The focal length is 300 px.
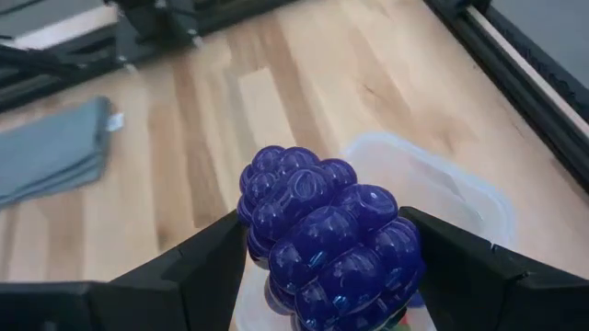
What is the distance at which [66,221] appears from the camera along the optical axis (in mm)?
348

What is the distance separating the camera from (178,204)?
0.33m

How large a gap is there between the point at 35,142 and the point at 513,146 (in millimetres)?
571

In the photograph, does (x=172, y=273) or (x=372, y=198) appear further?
(x=372, y=198)

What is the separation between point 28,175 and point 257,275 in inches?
12.65

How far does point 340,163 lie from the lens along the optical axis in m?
0.09

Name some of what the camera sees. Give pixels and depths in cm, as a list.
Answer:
- grapes (330,235): 7.7 cm

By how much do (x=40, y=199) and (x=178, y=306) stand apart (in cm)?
42.9

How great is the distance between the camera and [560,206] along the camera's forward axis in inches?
10.40

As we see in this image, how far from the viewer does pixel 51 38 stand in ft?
1.68

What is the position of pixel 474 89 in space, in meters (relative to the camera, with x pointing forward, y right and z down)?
(0.329, 0.199, -0.086)

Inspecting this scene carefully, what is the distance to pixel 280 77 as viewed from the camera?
0.39 m

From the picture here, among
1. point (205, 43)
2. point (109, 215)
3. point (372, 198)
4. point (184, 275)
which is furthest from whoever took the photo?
point (205, 43)

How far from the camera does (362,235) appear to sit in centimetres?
8.2

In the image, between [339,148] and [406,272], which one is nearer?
[406,272]

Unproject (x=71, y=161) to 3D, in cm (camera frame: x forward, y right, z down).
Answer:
(36.2, -27.4, -0.7)

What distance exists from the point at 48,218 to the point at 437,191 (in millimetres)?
440

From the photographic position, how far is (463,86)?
333 mm
